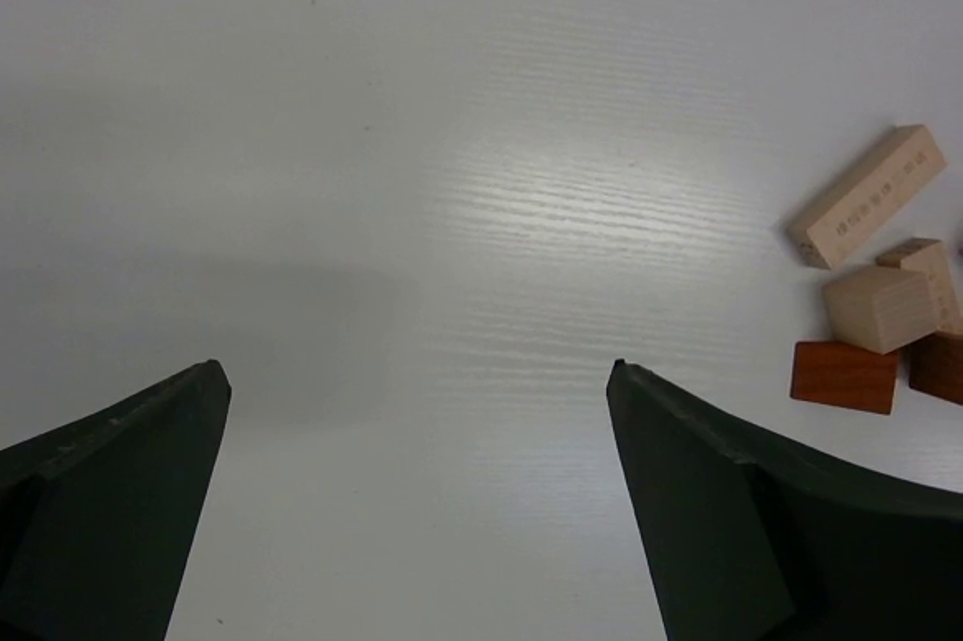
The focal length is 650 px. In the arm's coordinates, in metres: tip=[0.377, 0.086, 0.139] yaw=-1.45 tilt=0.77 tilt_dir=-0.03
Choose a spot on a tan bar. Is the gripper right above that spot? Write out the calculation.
Tan bar: at (866, 196)
Where the gripper would land: (381, 308)
Gap right in the image ≈ 0.221 m
Gap up in the image ≈ 0.048 m
Image right, in the arm's axes = (cos(yaw), sin(yaw)) = (cos(-1.45), sin(-1.45)) = (0.121, -0.993)
Image up, in the arm's axes = (-sin(yaw), cos(yaw)) = (0.993, 0.121)
Move = gap right × image right + gap up × image up = 0.221 × (0.121, -0.993) + 0.048 × (0.993, 0.121) = (0.074, -0.214) m
Target = tip + move = (0.377, 0.086) + (0.074, -0.214) = (0.451, -0.128) m
Distance to move = √(0.074² + (-0.214)²) = 0.226 m
Lined up (within 0.02 m)? 0.226 ≥ 0.02, so no
